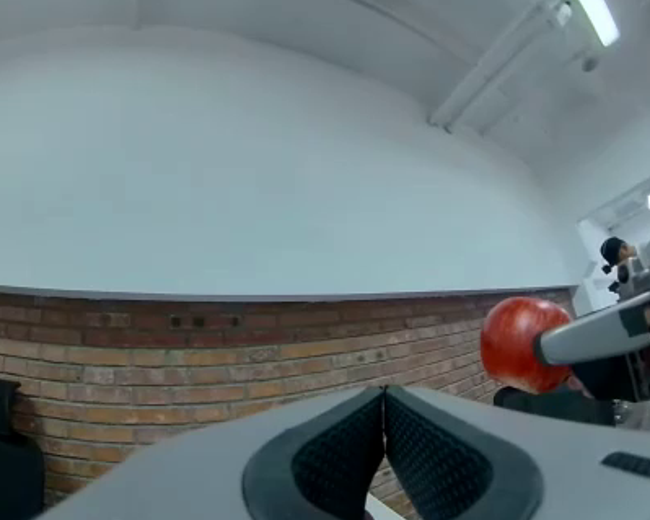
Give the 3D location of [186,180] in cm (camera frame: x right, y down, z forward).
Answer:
(-48.8, -27.6, 82.7)

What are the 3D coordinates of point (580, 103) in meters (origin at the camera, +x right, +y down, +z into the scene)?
(2.521, -1.748, 1.460)

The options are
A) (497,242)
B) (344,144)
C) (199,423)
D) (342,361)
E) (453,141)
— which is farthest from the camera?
(453,141)

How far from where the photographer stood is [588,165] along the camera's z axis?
1667 mm

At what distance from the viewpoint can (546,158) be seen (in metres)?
2.107

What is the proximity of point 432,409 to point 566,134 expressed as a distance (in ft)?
11.598

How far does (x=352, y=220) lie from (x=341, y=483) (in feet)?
3.147

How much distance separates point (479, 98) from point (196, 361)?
7.309 feet

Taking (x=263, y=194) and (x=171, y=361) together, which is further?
(x=263, y=194)

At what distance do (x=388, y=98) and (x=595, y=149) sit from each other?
2447 mm

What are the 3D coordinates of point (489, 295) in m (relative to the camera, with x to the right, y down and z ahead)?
(1.018, 0.220, 1.298)

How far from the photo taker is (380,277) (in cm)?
92.5

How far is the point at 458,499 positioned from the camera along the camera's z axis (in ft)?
0.162

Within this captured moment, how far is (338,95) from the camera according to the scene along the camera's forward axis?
1.343m

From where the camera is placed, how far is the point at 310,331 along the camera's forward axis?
35.32 inches

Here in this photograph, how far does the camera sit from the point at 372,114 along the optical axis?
4.533 ft

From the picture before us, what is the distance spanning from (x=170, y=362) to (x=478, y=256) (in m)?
1.478

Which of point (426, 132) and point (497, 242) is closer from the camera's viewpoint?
point (497, 242)

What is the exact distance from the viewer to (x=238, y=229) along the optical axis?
0.822m

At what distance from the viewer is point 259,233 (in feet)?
2.754

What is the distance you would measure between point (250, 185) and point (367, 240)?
0.492 meters

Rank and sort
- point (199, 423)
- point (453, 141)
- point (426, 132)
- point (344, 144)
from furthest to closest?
point (453, 141) > point (426, 132) > point (344, 144) > point (199, 423)

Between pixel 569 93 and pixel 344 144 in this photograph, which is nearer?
pixel 344 144
